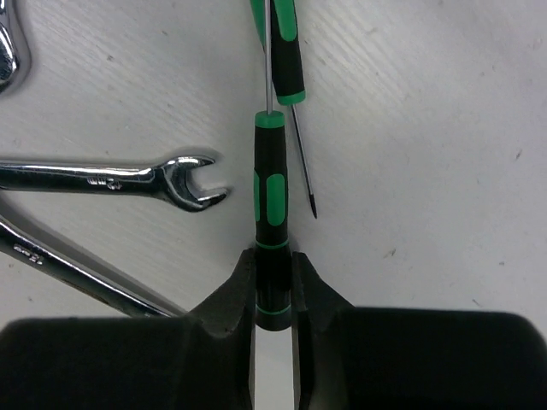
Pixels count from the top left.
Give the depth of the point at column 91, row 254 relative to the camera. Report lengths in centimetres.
Its depth is about 14.5 cm.
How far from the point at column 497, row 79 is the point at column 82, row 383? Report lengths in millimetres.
Best guess: 145 mm.
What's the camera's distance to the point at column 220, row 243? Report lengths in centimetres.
Estimated at 14.6 cm.
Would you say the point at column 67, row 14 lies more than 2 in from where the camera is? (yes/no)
Yes
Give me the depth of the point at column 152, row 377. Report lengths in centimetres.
Roughly 3.1 cm from the viewpoint.
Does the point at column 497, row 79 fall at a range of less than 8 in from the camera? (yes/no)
Yes
